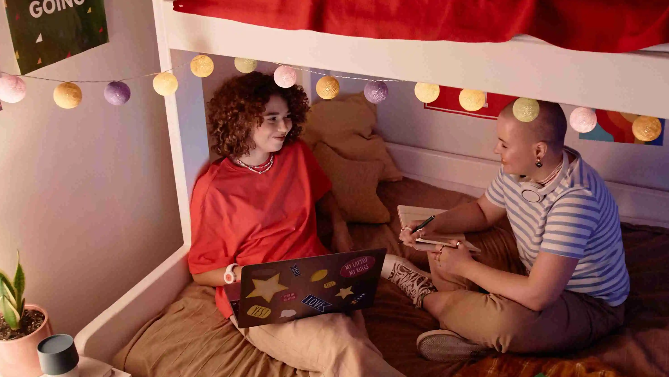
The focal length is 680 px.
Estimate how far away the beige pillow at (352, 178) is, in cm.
256.1
